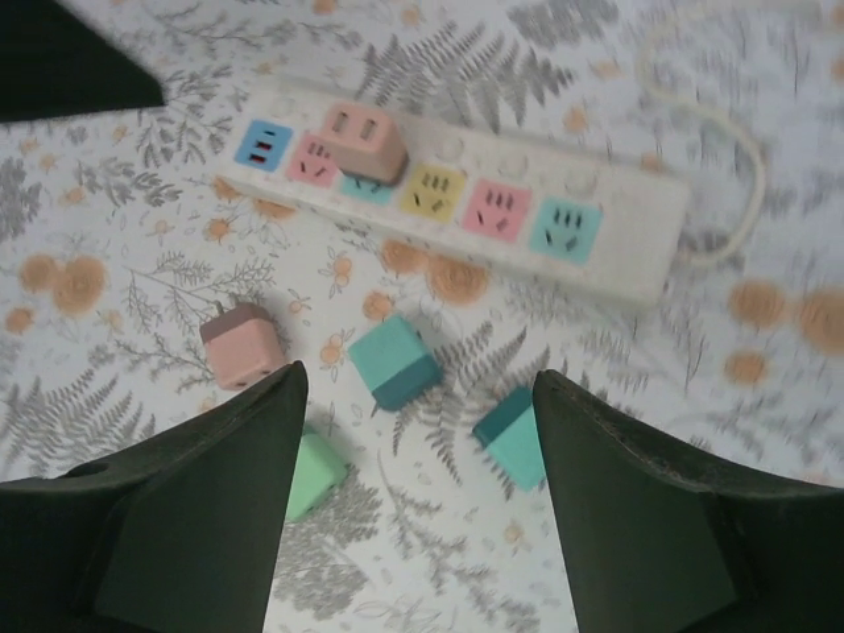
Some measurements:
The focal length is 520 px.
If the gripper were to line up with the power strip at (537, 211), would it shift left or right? Compared with the jaws, the power strip is off to the right.
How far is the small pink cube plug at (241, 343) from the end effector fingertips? The small pink cube plug at (241, 343) lies roughly 21 centimeters from the fingertips.
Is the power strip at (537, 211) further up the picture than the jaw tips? Yes.
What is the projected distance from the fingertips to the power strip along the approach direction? The remaining forward travel before the fingers are even with the power strip is 16 centimeters.
